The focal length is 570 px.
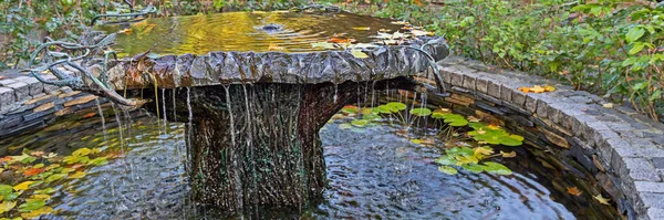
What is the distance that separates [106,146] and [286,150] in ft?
5.79

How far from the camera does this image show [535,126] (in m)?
3.96

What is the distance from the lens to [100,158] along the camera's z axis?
3809 mm

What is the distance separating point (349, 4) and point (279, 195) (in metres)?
4.05

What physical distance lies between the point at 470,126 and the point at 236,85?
2.25 metres

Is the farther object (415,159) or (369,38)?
(415,159)

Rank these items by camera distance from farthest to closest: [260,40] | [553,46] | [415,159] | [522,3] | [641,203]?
[522,3] > [553,46] > [415,159] > [260,40] > [641,203]

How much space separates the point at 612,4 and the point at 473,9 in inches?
68.4

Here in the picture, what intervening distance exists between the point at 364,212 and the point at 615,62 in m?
1.87

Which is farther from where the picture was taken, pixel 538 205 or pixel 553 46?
pixel 553 46

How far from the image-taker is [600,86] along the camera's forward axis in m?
4.12

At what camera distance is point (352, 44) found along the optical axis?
2.63 metres

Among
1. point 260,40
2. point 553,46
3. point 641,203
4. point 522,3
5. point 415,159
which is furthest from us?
point 522,3

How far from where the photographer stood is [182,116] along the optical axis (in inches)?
111

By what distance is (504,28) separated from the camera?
15.3 feet

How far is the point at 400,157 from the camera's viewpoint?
3.78 metres

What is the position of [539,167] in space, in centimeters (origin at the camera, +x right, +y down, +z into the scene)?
(132, 37, 360)

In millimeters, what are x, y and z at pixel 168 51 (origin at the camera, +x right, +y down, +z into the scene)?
(-755, -271, 2621)

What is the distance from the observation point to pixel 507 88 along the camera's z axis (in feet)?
13.6

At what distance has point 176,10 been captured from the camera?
6.62m

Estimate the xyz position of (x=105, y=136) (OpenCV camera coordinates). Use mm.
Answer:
(-1703, 200, 4266)

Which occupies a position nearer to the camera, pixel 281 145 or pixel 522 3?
pixel 281 145

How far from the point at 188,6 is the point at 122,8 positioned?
3.32 ft
